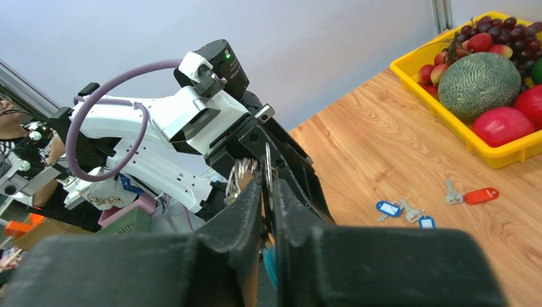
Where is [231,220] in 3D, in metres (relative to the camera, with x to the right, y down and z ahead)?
(-0.012, 0.023, 0.090)

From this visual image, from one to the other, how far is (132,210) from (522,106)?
0.981 m

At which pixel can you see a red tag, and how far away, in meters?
[480,196], 0.435 meters

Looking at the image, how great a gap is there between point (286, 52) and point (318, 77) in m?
0.126

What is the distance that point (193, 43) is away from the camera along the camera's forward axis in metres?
0.692

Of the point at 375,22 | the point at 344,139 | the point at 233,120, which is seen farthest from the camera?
the point at 375,22

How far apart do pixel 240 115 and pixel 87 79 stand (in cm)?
63.4

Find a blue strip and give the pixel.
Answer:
(270, 262)

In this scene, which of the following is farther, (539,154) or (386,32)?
(386,32)

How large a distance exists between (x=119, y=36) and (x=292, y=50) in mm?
434

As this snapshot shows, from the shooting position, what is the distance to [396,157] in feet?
1.881

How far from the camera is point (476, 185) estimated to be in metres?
0.454

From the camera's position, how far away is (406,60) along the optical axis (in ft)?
2.234

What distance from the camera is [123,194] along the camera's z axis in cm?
84.1

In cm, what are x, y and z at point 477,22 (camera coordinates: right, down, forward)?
(44.5, -27.5, 57.7)

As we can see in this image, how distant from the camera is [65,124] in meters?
0.407

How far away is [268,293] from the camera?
49.9cm

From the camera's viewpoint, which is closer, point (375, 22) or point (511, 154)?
point (511, 154)

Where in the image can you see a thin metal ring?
(268, 160)

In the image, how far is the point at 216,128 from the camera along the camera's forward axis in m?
0.246
